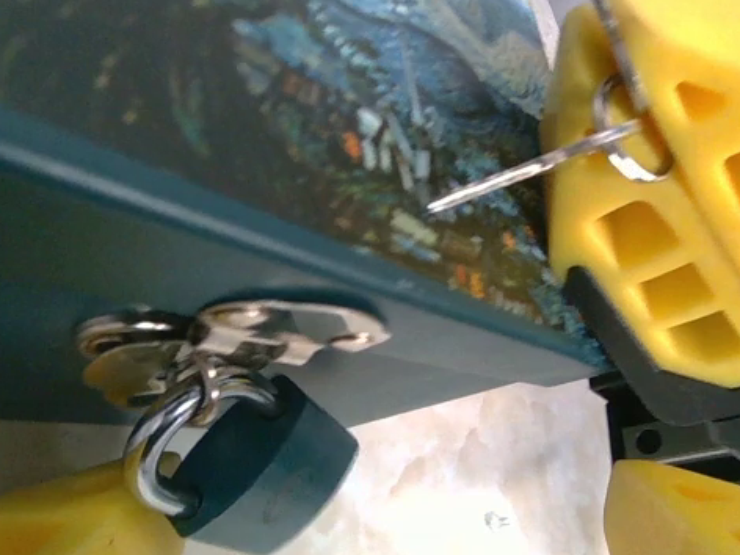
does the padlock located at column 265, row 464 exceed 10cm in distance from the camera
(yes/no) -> No.
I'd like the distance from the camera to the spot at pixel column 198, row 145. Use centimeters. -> 4.9cm from the camera.
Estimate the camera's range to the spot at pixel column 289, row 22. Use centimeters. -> The spot at pixel column 289, row 22 sits about 6.2cm away.
